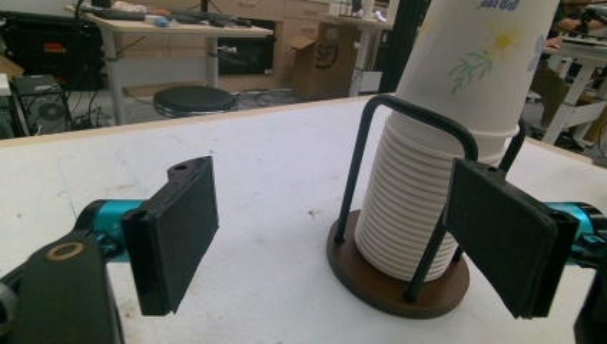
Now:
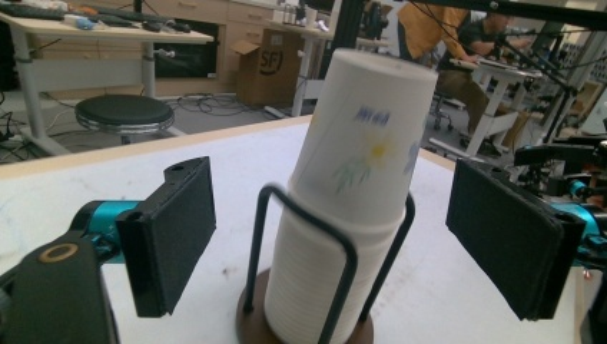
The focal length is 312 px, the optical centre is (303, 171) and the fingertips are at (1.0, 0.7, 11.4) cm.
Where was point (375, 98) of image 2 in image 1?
out of view
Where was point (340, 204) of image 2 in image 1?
[454, 106]
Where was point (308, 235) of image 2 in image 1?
[415, 145]
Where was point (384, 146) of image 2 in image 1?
[509, 36]
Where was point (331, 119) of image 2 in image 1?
[450, 14]
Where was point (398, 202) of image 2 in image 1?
[517, 106]
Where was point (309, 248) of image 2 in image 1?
[416, 160]
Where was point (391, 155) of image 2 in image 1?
[516, 47]
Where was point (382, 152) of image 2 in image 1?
[507, 43]
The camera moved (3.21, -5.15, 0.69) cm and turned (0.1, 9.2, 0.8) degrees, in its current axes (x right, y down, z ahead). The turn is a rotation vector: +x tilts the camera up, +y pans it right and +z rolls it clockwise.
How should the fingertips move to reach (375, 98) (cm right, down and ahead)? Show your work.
In image 1: out of view, so can't triangulate
Estimated depth: about 14.5 cm
Right of the camera = (x - centre x) * depth / focal length = (375 - 303) * 14.5 / 312 = 3.3 cm
Down from the camera = (y - centre y) * depth / focal length = (98 - 171) * 14.5 / 312 = -3.4 cm
From the fingertips = (right, down, depth) - fingertips = (3.3, -3.4, 14.5) - (1.0, 0.7, 11.4) = (2.3, -4.1, 3.1) cm
Between the fingers? no
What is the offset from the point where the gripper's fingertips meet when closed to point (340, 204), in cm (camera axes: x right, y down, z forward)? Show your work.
In image 1: (454, 106)
Lens distortion: small
Without the rotation = (454, 106) rotated by (-0.1, -9.2, -0.8) degrees = (395, 109)
Disparity in y = 109 - 204 = -95 px
Pixels from centre = 109 - 171 = -62 px
Depth = (focal length * move down - pixels from centre * move ahead) / disparity = (312 * (-5.15) - (-62) * 0.69) / (-95) = (-1606.8 - (-42.78)) / (-95) = -1564.02 / (-95) = 16.5 cm
Right of the camera = (x - centre x) * depth / focal length = (340 - 303) * 16.5 / 312 = 2.0 cm
Down from the camera = (y - centre y) * depth / focal length = (204 - 171) * 16.5 / 312 = 1.7 cm
From the fingertips = (right, down, depth) - fingertips = (2.0, 1.7, 16.5) - (1.0, 0.7, 11.4) = (1.0, 1.0, 5.1) cm
Between the fingers? no
